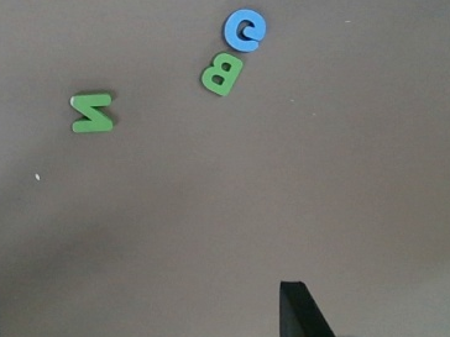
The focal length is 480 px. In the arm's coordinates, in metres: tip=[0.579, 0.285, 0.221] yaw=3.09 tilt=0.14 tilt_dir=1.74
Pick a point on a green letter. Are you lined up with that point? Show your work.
Green letter: at (220, 75)
Going straight down, the gripper lands at: (144, 122)
Offset right in the picture: about 0.060 m
Offset up in the picture: about 0.038 m
Picture right, in the arm's axes = (cos(yaw), sin(yaw)) = (cos(3.09), sin(3.09)) = (-0.999, 0.052)
Picture up, in the arm's axes = (-sin(yaw), cos(yaw)) = (-0.052, -0.999)
Move = offset right * picture right + offset up * picture up = 0.060 * (-0.999, 0.052) + 0.038 * (-0.052, -0.999) = (-0.062, -0.035) m
Target = tip + move = (0.579, 0.285) + (-0.062, -0.035) = (0.517, 0.250) m
Length of the move = sqrt((-0.062)^2 + (-0.035)^2) = 0.071 m
Lined up (within 0.02 m)? 0.071 >= 0.02, so no
